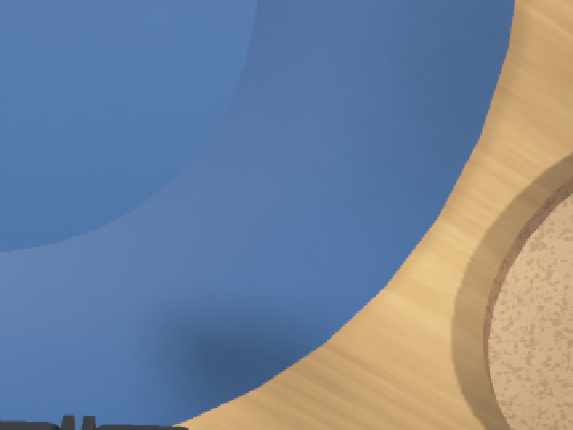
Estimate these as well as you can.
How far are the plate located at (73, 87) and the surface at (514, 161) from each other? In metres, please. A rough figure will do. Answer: 0.08 metres.
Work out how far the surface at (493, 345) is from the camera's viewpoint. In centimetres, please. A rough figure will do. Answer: 18 centimetres.
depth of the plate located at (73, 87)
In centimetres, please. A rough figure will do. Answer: 15 centimetres.
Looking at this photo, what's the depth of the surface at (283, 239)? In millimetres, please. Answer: 159 millimetres.
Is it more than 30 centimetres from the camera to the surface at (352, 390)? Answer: Nope.
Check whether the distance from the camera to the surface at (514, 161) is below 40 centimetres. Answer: Yep.
